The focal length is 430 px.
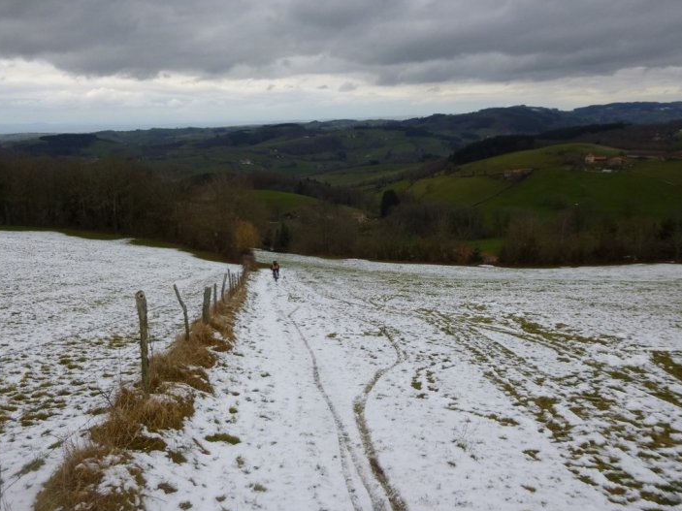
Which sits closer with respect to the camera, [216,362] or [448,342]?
[216,362]

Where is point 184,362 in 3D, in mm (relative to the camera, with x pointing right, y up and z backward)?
(-4139, -2832, -11368)

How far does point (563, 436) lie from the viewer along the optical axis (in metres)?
9.37

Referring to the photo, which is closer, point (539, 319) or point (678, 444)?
point (678, 444)

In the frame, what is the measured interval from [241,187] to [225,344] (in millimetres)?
58637

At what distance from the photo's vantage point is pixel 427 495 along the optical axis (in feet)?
23.8

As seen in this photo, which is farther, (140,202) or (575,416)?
(140,202)

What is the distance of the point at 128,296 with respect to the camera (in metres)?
26.5

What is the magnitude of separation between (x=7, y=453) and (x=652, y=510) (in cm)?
1082

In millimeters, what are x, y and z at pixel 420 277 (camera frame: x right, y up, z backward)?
(8643, -2426, -46020)

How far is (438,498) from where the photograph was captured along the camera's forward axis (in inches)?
282

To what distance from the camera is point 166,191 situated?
7143 cm

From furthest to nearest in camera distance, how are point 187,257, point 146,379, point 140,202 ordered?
point 140,202 > point 187,257 > point 146,379

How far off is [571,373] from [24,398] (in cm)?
1489

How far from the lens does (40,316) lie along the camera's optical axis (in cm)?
1893

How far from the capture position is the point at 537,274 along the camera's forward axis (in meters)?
50.5

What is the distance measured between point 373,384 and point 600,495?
6303 millimetres

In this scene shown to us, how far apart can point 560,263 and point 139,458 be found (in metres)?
67.5

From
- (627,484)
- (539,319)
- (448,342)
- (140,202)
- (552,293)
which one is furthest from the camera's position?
(140,202)

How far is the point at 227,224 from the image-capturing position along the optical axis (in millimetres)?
63604

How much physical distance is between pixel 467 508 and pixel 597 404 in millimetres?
6093

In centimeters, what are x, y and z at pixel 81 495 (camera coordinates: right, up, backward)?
(-358, -330, -594)

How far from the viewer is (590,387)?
1215cm
